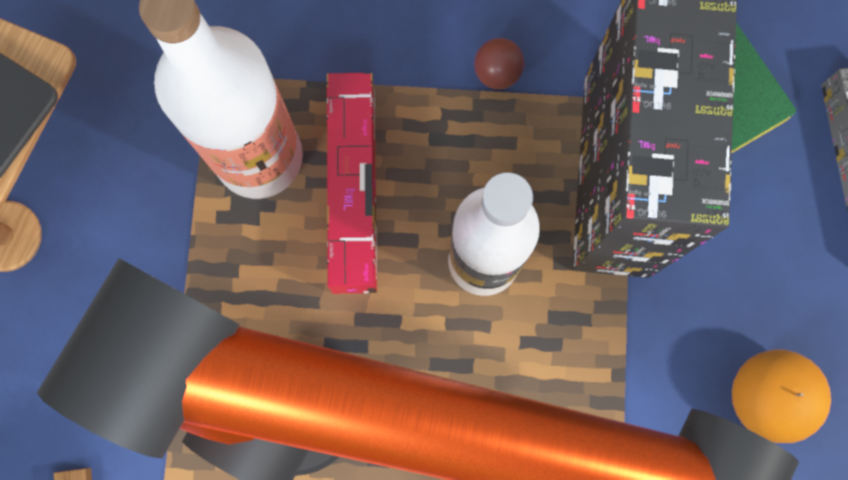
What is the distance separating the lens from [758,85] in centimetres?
81.4

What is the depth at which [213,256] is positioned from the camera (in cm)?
80.9

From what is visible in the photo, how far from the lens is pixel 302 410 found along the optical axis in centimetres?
50.6

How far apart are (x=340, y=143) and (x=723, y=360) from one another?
1.190ft

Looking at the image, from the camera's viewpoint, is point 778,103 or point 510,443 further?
point 778,103

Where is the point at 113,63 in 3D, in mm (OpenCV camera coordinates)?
(-273, -155, 843)

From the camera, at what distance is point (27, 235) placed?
0.806m

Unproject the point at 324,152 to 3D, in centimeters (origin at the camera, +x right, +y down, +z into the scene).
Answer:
(-8.6, -7.5, 82.6)

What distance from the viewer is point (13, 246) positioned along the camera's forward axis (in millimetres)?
804

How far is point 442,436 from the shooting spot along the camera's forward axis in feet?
1.734

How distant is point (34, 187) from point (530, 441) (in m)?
0.507

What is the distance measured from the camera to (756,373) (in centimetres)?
73.9

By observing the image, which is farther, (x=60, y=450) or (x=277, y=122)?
(x=60, y=450)

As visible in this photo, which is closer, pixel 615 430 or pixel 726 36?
pixel 615 430

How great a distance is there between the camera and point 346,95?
786mm

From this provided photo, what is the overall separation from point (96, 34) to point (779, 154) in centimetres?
60.6

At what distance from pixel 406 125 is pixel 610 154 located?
221mm

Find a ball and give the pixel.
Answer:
(499,63)
